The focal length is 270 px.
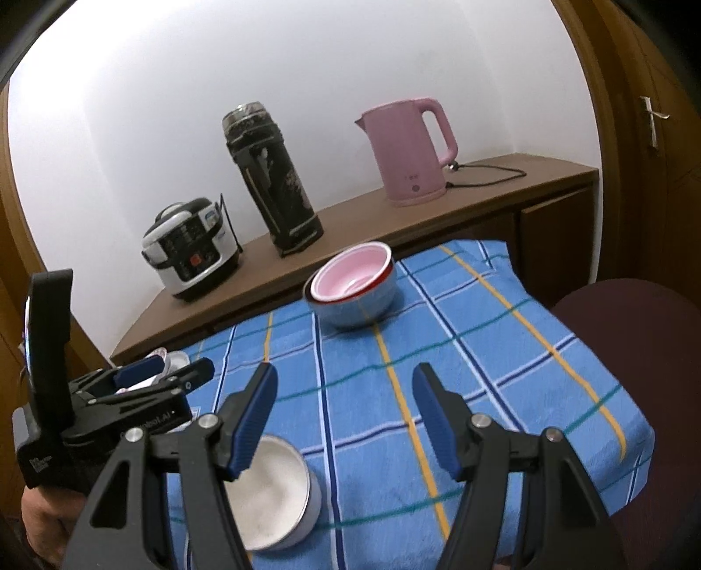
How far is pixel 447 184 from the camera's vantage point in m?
0.565

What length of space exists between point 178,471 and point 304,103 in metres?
0.855

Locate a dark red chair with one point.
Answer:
[627,351]

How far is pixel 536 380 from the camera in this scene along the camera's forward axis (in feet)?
0.612

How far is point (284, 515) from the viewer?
16.5 cm

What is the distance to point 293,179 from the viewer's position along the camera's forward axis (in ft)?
1.623

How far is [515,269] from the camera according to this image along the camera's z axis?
0.521m

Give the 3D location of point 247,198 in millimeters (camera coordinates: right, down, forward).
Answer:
(-296, -315, 758)

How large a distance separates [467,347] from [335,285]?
0.683ft

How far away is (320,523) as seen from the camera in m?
0.156

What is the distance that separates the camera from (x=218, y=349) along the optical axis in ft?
1.394

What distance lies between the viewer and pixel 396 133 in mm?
467

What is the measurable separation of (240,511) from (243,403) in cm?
18.8

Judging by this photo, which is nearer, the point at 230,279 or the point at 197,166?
the point at 230,279

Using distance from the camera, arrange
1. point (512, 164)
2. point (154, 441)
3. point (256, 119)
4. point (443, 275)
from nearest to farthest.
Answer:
point (154, 441), point (443, 275), point (256, 119), point (512, 164)

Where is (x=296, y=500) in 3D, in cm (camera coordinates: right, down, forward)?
(-3.9, 16.8, 17.7)

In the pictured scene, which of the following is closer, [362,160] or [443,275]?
[443,275]

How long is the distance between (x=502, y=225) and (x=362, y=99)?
21.68 inches
